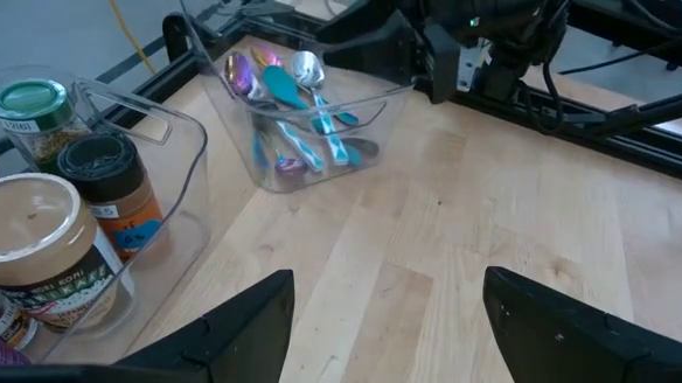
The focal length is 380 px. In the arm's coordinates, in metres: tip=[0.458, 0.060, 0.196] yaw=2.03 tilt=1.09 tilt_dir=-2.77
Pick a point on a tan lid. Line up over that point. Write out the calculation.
Tan lid: at (28, 203)
Going straight down, the gripper lands: below the picture
Gap right in the picture ≈ -0.173 m
Gap up in the picture ≈ 0.078 m
Picture right, in the arm's axes = (cos(yaw), sin(yaw)) = (cos(2.03), sin(2.03)) = (-0.443, 0.896)
Picture up, in the arm's axes = (-sin(yaw), cos(yaw)) = (-0.896, -0.443)
Move = gap right × picture right + gap up × picture up = -0.173 × (-0.443, 0.896) + 0.078 × (-0.896, -0.443) = (0.007, -0.190) m
Target = tip + move = (0.458, 0.060) + (0.007, -0.190) = (0.465, -0.130) m
Length of the move = √(0.007² + (-0.190)²) = 0.190 m
Lined up to begin with (within 0.02 m)? 0.190 ≥ 0.02, so no
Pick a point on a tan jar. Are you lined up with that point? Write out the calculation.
Tan jar: at (47, 258)
Going straight down, the gripper lands: below the picture
Gap right in the picture ≈ -0.152 m
Gap up in the picture ≈ 0.049 m
Picture right, in the arm's axes = (cos(yaw), sin(yaw)) = (cos(2.03), sin(2.03)) = (-0.443, 0.896)
Picture up, in the arm's axes = (-sin(yaw), cos(yaw)) = (-0.896, -0.443)
Move = gap right × picture right + gap up × picture up = -0.152 × (-0.443, 0.896) + 0.049 × (-0.896, -0.443) = (0.023, -0.158) m
Target = tip + move = (0.458, 0.060) + (0.023, -0.158) = (0.481, -0.098) m
Length of the move = √(0.023² + (-0.158)²) = 0.160 m
Lined up (within 0.02 m)? 0.160 ≥ 0.02, so no
